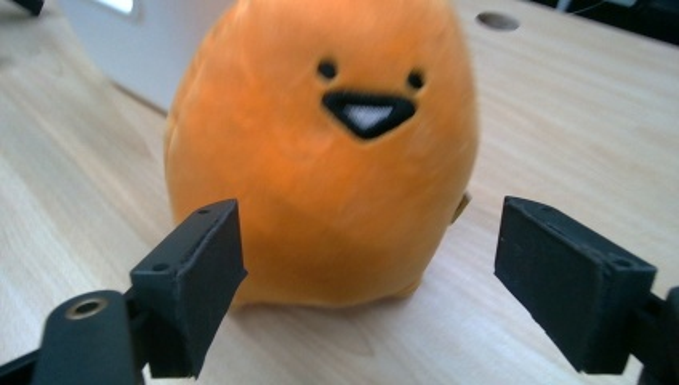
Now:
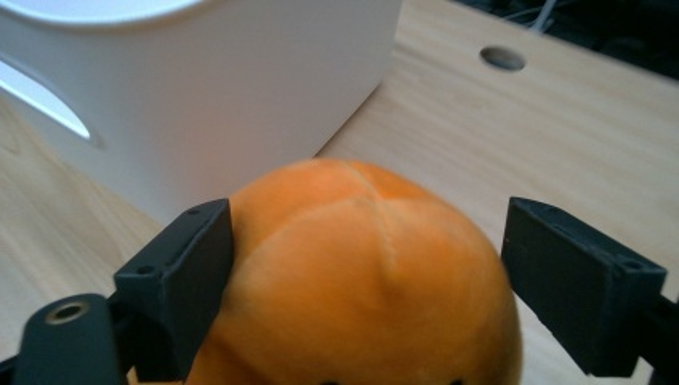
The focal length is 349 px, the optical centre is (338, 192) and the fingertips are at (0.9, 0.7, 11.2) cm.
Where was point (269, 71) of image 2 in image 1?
out of view
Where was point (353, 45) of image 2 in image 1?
out of view
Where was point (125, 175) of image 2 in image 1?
[156, 63]
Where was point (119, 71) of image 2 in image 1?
out of view
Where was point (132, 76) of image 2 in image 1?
out of view
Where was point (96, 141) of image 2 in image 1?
[136, 13]
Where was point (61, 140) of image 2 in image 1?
[103, 32]
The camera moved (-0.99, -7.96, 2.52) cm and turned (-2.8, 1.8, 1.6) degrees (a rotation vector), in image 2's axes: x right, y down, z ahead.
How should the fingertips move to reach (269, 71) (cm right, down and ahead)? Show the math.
Same point in image 1: out of view, so can't triangulate
Depth: about 17.0 cm
Right of the camera = (x - centre x) * depth / focal length = (269 - 338) * 17.0 / 349 = -3.4 cm
Down from the camera = (y - centre y) * depth / focal length = (71 - 192) * 17.0 / 349 = -5.9 cm
From the fingertips = (right, down, depth) - fingertips = (-3.4, -5.9, 17.0) - (0.9, 0.7, 11.2) = (-4.3, -6.6, 5.8) cm
Between the fingers? no
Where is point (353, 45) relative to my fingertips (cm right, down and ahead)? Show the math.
Same point in image 1: out of view, so can't triangulate
Depth: about 23.7 cm
Right of the camera = (x - centre x) * depth / focal length = (353 - 338) * 23.7 / 349 = 1.0 cm
Down from the camera = (y - centre y) * depth / focal length = (45 - 192) * 23.7 / 349 = -10.0 cm
From the fingertips = (right, down, depth) - fingertips = (1.0, -10.0, 23.7) - (0.9, 0.7, 11.2) = (0.1, -10.7, 12.5) cm
Between the fingers? no
